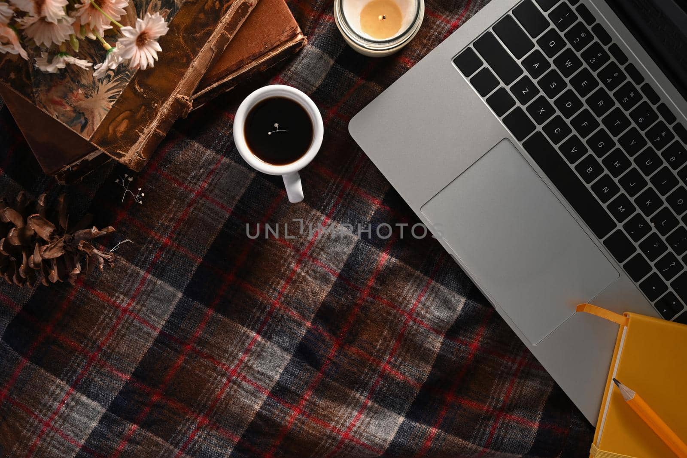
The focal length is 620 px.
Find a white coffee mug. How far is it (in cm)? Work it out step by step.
Pixel: (284, 168)
Edges: (266, 86), (297, 201)
Span in pixels = sqrt((297 - 266)^2 + (201 - 86)^2) = 119 px
Real span ≈ 8.6 cm
Depth = focal length * real span / span in pixels = 620 * 8.6 / 119 = 44.8 cm
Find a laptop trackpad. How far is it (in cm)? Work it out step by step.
Pixel: (519, 241)
Edges: (462, 174), (573, 312)
Span in pixels = sqrt((573 - 462)^2 + (312 - 174)^2) = 177 px
Real span ≈ 13.5 cm
Depth = focal length * real span / span in pixels = 620 * 13.5 / 177 = 47.3 cm
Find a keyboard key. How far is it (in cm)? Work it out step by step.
Pixel: (569, 185)
Edges: (530, 137), (608, 232)
Span in pixels = sqrt((608 - 530)^2 + (232 - 137)^2) = 123 px
Real span ≈ 9.2 cm
Depth = focal length * real span / span in pixels = 620 * 9.2 / 123 = 46.4 cm
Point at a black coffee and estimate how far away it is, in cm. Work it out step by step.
Pixel: (278, 130)
Edges: (248, 113), (308, 148)
Span in pixels = sqrt((308 - 248)^2 + (148 - 113)^2) = 69 px
Real span ≈ 5.2 cm
Depth = focal length * real span / span in pixels = 620 * 5.2 / 69 = 46.7 cm
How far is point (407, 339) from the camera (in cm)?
50.8
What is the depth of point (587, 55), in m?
0.458
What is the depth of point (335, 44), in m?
0.500
